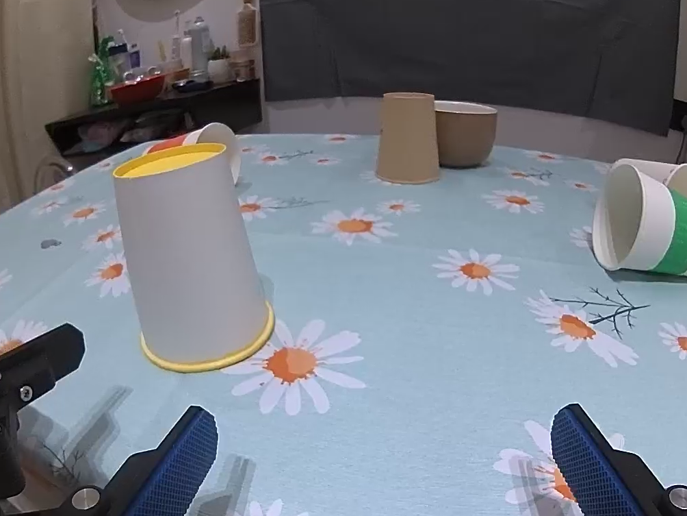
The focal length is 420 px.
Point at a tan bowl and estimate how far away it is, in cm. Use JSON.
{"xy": [465, 125], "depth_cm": 42.1}
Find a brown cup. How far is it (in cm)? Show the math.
Pixel: (408, 119)
Opposite edges: (380, 138), (436, 138)
Apparent span = 436 - 380 = 56 px
True span ≈ 5.6 cm
Depth = focal length · true span / apparent span = 420 · 5.6 / 56 = 42.0 cm
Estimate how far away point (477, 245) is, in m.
0.292
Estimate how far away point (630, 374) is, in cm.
17.8
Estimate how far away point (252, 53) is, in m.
1.047
